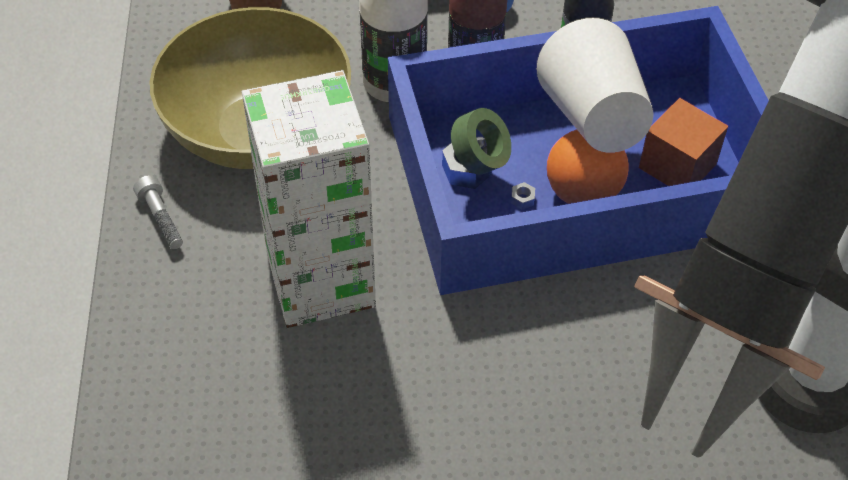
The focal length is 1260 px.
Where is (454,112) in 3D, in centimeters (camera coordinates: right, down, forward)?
(2.7, -11.5, 113.1)

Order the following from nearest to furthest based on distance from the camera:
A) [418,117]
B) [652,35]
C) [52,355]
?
[418,117]
[652,35]
[52,355]

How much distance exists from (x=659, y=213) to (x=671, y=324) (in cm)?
44.2

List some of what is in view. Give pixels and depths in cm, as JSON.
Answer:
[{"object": "box", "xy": [313, 195], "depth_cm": 87.7}]

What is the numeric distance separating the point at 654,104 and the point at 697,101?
40 mm

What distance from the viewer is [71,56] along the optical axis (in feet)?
7.963

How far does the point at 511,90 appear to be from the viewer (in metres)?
1.125

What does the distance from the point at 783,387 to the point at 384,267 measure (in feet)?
1.077

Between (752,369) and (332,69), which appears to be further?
(332,69)

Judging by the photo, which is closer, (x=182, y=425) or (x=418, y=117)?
(x=182, y=425)

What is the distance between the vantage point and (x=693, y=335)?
0.569m

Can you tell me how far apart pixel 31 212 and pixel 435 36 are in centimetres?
122.8

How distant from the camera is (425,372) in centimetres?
97.5

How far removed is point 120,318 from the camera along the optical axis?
1.003 m

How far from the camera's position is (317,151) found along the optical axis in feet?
2.778

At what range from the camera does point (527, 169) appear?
1.095 metres

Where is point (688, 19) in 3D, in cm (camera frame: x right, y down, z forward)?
(23.3, -19.4, 110.6)

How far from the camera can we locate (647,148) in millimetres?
1072
